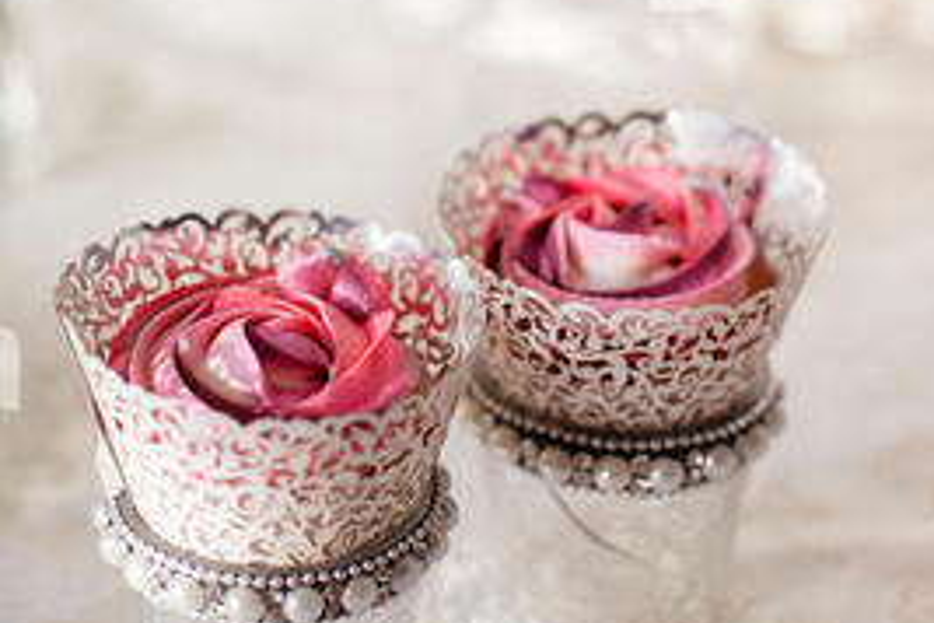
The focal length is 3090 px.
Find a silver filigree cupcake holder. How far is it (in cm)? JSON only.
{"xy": [624, 393], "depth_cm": 64.6}
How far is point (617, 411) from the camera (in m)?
0.650
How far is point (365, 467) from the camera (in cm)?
60.4
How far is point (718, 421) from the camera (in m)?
0.660
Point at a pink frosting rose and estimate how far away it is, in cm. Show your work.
Pixel: (271, 344)
Edge pixels: (113, 348), (404, 344)
Size in the image = √((404 - 113)² + (348 - 344)²) = 291 px
True size ≈ 5.8 cm
Distance = focal length × true size / size in the image = 3090 × 5.8 / 291 = 61.6 cm
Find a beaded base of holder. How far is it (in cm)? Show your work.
Pixel: (267, 582)
Edge pixels: (106, 561), (442, 554)
Size in the image = √((442 - 106)² + (561 - 554)²) = 336 px
True size ≈ 6.7 cm
Distance = focal length × true size / size in the image = 3090 × 6.7 / 336 = 61.6 cm
